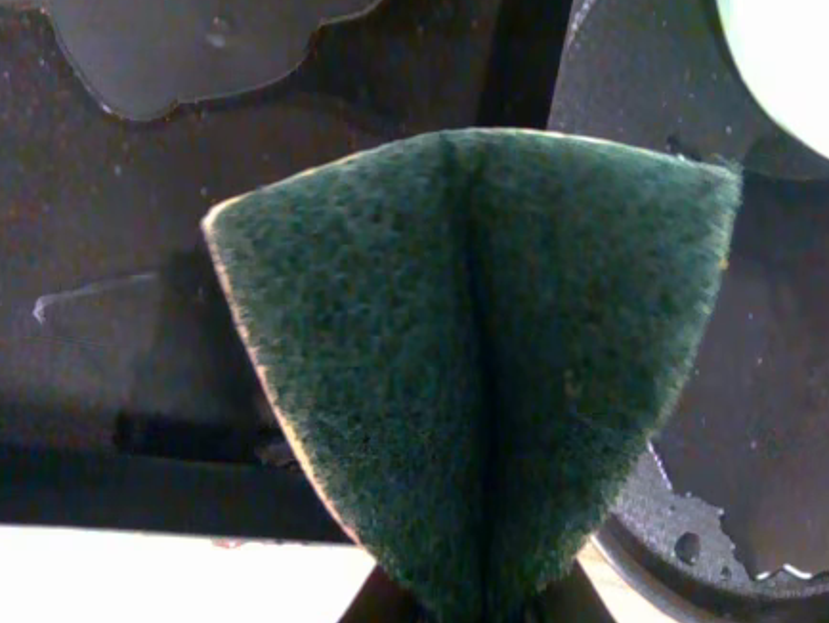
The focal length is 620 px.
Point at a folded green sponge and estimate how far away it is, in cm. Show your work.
Position in the image: (470, 352)
Edges: (446, 131), (589, 534)
Apparent size = sqrt((589 - 446)**2 + (534 - 131)**2) = 428 px
Physical size ~ 5.3 cm
Distance = focal length * physical size / apparent size = 620 * 5.3 / 428 = 7.7 cm
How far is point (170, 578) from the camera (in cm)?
18.8
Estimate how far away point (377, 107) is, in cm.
20.2
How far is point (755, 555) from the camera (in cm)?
27.6
